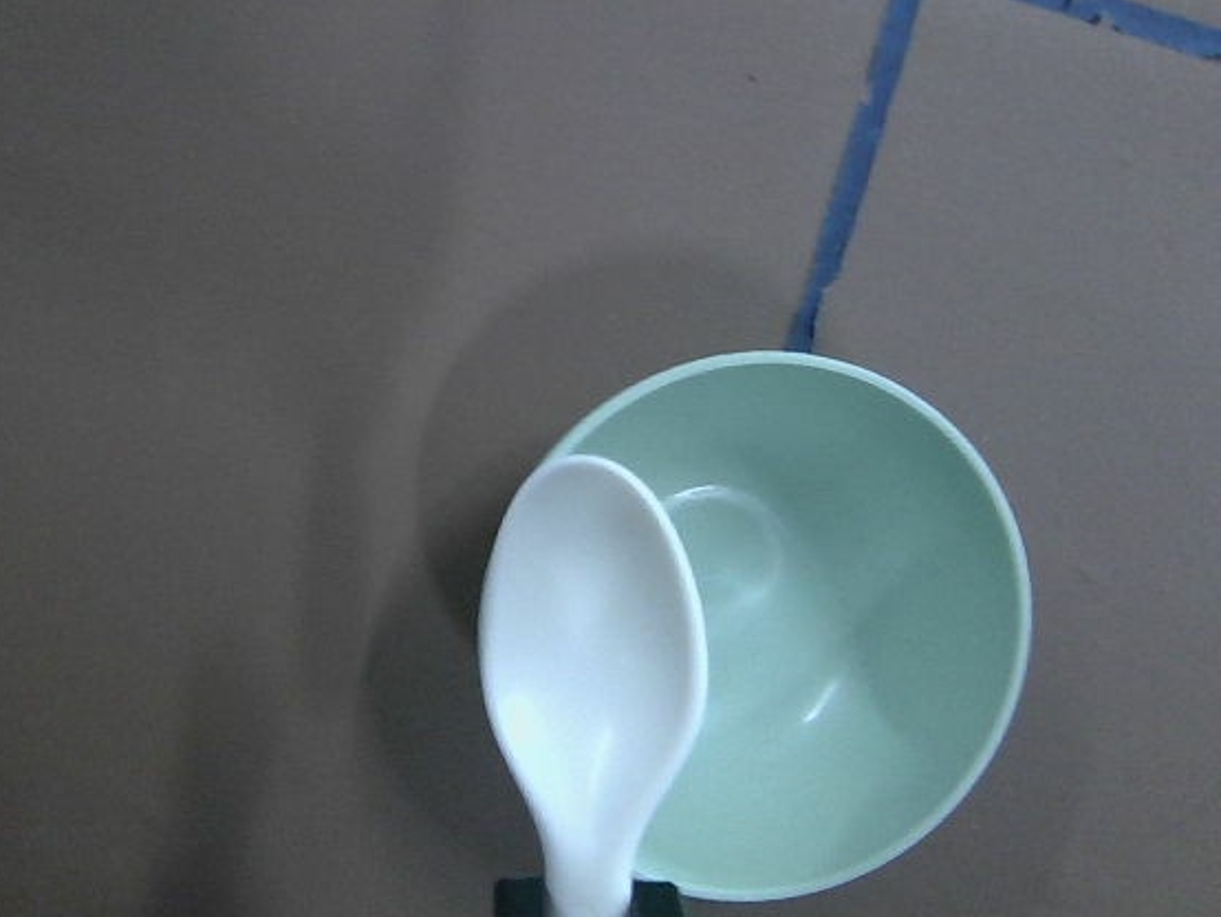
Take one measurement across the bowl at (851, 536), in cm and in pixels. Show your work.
Real size: about 13.4 cm
Edge pixels: (757, 352), (863, 870)
Apparent size = sqrt((863 - 757)^2 + (870 - 352)^2) = 529 px
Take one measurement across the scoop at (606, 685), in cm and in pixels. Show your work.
Real size: about 4.2 cm
Edge pixels: (483, 685), (706, 685)
Apparent size = 706 - 483 = 223 px
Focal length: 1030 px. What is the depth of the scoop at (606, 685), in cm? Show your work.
Depth = focal length * real size / apparent size = 1030 * 4.2 / 223 = 19.4 cm
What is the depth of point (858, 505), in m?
0.28
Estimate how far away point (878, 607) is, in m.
0.29
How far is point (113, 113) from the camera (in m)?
0.29
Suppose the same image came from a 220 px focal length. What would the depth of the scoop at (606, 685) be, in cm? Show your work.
Depth = focal length * real size / apparent size = 220 * 4.2 / 223 = 4.1 cm
